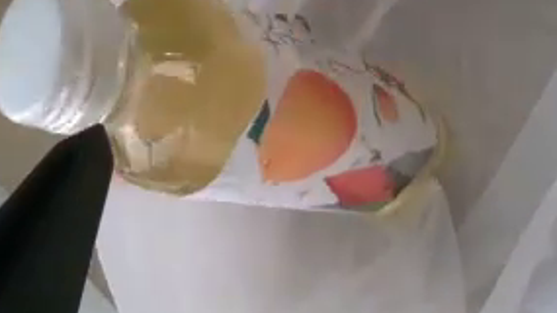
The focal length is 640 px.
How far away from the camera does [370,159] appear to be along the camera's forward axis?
0.794 ft

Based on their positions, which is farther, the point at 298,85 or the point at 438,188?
the point at 438,188

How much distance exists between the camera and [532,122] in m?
0.24

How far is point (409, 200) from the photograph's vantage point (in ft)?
0.91

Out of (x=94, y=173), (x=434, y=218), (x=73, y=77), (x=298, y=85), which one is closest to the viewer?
(x=94, y=173)

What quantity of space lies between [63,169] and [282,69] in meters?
0.10

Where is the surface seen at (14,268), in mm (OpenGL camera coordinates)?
(-36, -15, -88)

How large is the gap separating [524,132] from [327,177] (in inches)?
3.21

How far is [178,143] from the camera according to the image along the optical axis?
0.18 metres

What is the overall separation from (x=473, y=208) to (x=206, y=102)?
0.420ft

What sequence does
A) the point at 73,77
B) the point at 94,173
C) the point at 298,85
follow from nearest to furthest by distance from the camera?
the point at 94,173, the point at 73,77, the point at 298,85

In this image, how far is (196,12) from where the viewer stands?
7.46 inches

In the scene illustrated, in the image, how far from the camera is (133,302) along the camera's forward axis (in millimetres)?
265

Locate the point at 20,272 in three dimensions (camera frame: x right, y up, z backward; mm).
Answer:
(-35, -16, -88)

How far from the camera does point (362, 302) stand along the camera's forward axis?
0.27 m

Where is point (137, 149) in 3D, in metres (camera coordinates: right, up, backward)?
(-0.040, 0.002, -0.184)

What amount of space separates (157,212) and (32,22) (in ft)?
0.41

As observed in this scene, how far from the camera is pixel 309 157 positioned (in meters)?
0.22

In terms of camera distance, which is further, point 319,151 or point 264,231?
point 264,231

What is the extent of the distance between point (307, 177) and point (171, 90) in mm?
65

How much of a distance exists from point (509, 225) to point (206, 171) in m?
0.12

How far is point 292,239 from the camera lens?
0.29 metres
